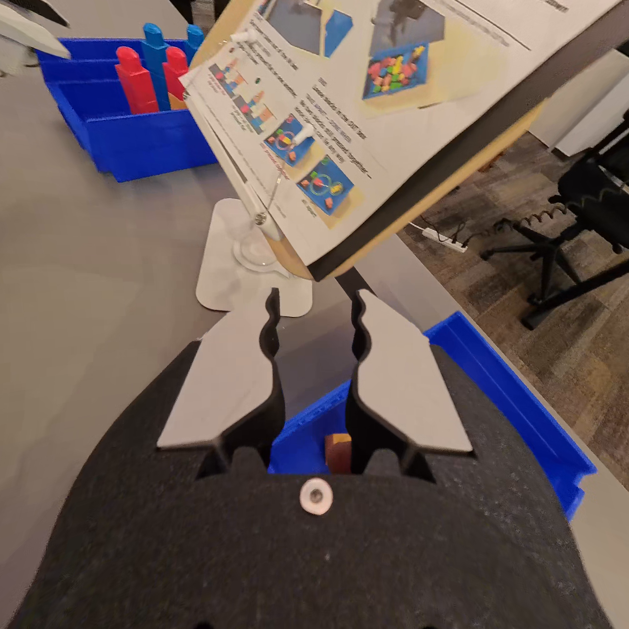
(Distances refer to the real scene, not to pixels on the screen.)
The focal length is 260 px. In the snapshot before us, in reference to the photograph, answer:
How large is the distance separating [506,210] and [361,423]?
2633 mm

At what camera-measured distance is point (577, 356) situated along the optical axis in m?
1.508

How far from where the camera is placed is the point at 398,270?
0.491 metres

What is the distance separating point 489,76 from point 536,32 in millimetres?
33

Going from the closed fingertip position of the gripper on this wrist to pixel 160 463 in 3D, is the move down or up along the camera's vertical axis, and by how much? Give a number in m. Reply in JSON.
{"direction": "down", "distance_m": 0.043}

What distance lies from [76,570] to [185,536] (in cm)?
1.8

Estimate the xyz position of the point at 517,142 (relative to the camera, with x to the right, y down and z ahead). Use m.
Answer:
(2.090, -1.766, 2.717)

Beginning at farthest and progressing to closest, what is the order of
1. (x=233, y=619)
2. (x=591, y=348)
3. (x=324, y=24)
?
(x=591, y=348) → (x=324, y=24) → (x=233, y=619)

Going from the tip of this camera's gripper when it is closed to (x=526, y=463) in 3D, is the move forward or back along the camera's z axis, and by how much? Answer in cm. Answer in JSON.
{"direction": "back", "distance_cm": 8.4}

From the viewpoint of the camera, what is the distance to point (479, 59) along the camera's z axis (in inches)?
7.00

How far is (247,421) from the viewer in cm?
6.6

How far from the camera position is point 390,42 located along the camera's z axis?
0.207m

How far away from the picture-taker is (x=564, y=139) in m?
2.675

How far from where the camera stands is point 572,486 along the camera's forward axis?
269 mm

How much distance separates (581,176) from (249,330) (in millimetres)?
1971

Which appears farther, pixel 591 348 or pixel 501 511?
pixel 591 348

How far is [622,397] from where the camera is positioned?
4.735ft

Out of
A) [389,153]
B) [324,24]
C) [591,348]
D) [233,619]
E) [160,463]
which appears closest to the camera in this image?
[233,619]

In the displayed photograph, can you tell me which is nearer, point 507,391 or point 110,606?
point 110,606

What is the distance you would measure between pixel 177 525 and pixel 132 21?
4.037ft

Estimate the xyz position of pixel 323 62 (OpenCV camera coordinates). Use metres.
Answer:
(0.008, -0.225, 0.235)

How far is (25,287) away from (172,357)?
0.658 feet

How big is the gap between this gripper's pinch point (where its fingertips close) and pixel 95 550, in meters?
0.117

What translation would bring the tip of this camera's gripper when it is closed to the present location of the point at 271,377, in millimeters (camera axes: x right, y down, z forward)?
(-14, 29, -65)

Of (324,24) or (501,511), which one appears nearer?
(501,511)

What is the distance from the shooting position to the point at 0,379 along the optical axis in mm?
279

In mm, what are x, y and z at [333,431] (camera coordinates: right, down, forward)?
(23, 147, 332)
